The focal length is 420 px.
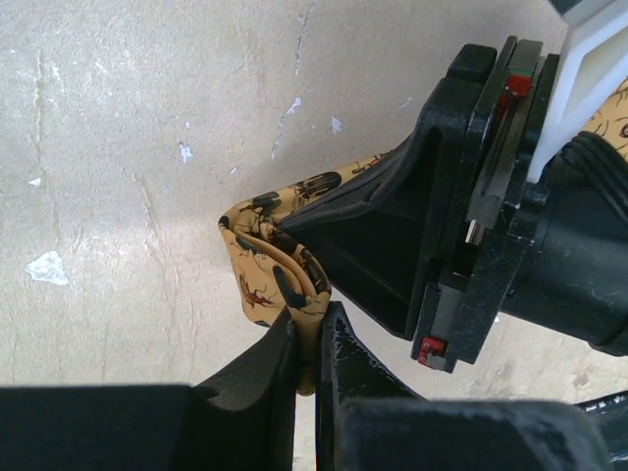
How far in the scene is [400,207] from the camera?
132 millimetres

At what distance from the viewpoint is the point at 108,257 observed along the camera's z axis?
0.21 m

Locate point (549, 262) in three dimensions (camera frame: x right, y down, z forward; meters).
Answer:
(0.066, 0.008, 0.114)

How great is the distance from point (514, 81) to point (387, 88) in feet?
0.31

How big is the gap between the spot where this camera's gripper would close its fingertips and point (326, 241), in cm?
3.6

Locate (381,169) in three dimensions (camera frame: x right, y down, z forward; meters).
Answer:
(0.025, -0.025, 0.156)

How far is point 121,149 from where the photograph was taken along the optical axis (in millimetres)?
190

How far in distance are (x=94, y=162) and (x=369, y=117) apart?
0.13 metres

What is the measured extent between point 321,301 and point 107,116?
126mm

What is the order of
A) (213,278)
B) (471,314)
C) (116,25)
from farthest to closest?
1. (213,278)
2. (116,25)
3. (471,314)

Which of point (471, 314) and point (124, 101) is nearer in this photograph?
point (471, 314)

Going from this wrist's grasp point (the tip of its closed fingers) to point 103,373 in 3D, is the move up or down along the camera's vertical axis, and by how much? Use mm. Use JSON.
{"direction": "down", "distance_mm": 47}

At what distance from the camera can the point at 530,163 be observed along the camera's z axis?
0.10 meters

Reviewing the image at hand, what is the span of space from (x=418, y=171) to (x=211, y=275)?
0.14 metres

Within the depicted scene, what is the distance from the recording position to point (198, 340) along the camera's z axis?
0.23m

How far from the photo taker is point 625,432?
33.2 centimetres

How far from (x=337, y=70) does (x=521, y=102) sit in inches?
3.97

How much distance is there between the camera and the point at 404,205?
5.17 inches

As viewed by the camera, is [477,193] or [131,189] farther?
[131,189]

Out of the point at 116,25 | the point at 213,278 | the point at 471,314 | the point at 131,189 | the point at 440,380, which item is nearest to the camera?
the point at 471,314

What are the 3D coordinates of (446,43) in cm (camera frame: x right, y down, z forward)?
(6.4, -9.2, 19.8)

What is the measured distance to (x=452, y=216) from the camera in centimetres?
11.8

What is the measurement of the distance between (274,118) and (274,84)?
15 mm

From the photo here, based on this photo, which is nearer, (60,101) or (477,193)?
(477,193)

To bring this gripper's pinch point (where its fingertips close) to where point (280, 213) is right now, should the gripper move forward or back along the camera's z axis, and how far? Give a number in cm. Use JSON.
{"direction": "forward", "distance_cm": 5.5}

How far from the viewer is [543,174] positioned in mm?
103

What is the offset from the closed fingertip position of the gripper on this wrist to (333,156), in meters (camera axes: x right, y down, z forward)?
(0.008, -0.065, 0.060)
